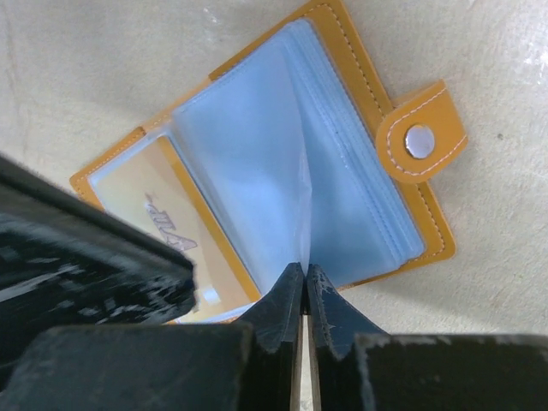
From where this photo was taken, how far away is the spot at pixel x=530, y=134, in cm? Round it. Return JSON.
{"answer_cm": 11}
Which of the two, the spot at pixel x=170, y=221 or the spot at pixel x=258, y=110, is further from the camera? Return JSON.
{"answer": "spot at pixel x=170, y=221"}
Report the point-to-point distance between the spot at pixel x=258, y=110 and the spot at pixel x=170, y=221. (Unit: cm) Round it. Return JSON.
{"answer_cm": 7}
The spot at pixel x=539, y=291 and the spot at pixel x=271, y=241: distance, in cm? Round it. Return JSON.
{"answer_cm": 11}
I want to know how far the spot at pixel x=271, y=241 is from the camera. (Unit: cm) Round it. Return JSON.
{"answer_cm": 16}
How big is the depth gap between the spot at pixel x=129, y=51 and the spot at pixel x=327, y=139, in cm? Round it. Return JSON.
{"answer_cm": 3}
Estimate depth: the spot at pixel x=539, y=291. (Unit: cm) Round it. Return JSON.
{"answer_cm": 13}
